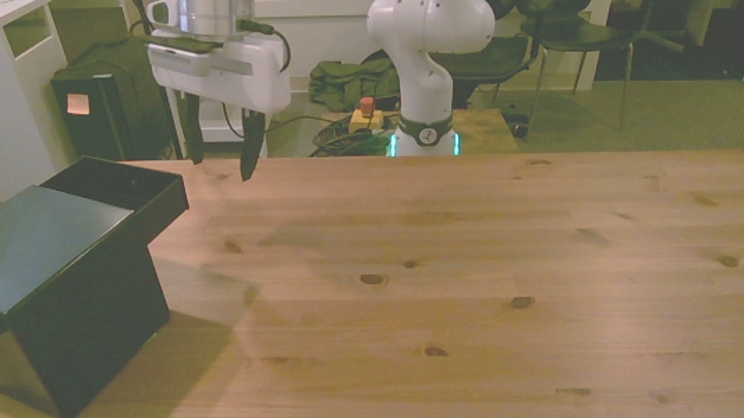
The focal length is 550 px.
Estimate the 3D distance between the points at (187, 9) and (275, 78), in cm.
12.0
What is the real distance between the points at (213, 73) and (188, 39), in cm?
5.0
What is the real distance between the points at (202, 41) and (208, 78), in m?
0.047
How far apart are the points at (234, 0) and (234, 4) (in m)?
0.004
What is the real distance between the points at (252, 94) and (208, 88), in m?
0.069
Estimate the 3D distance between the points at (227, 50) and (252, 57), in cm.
3.7
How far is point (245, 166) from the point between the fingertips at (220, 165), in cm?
5.2
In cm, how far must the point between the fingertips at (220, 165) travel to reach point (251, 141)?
7.3
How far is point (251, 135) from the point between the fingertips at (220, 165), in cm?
8.0
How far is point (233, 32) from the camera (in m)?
0.603
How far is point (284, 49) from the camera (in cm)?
59.0
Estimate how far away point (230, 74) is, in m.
0.623
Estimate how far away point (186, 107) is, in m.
0.690
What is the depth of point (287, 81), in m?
0.616
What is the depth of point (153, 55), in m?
0.675
